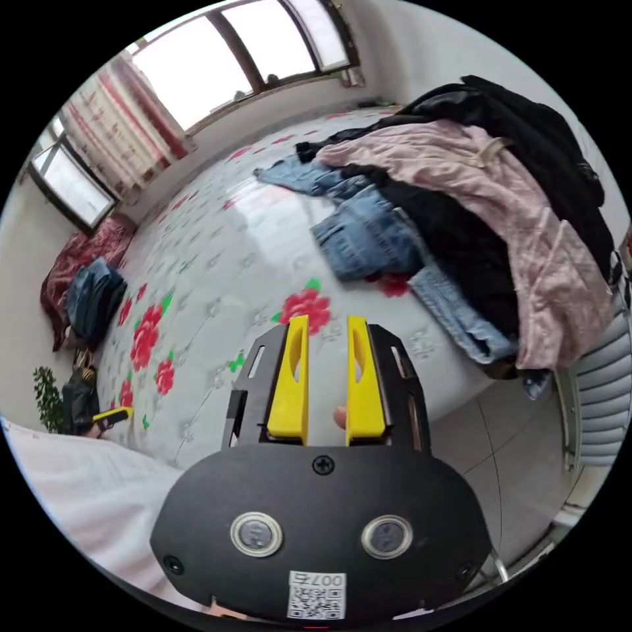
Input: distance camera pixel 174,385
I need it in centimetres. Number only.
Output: 27.1
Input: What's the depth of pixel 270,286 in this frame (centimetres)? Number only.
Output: 28.7
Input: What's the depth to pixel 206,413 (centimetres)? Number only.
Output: 23.2
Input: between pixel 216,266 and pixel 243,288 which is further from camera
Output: pixel 216,266
